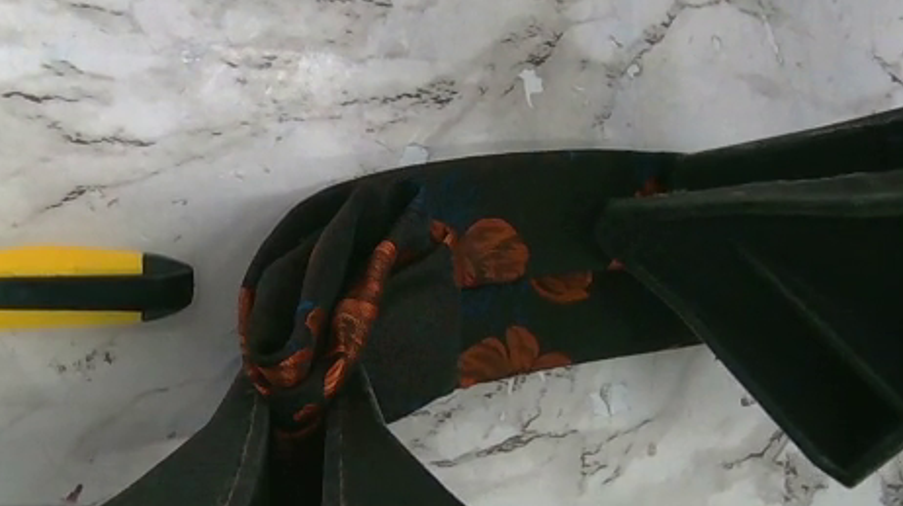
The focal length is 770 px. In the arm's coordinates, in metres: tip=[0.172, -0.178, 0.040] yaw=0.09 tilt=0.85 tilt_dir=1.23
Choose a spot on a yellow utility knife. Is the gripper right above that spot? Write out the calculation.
Yellow utility knife: pixel (16, 288)
Spot straight below the gripper: (257, 351)
Gap right in the image ≈ -0.051 m
Gap up in the image ≈ 0.019 m
Image right, in the arm's axes = (cos(yaw), sin(yaw)) = (cos(0.09), sin(0.09)) = (0.996, 0.090)
Image up, in the arm's axes = (-sin(yaw), cos(yaw)) = (-0.090, 0.996)
Move = gap right · image right + gap up · image up = -0.051 · (0.996, 0.090) + 0.019 · (-0.090, 0.996) = (-0.053, 0.014) m
New position = tip + move = (0.172, -0.178) + (-0.053, 0.014) = (0.119, -0.164) m
Distance to move = √((-0.053)² + 0.014²) = 0.055 m
Lined up (within 0.02 m)? 0.055 ≥ 0.02, so no
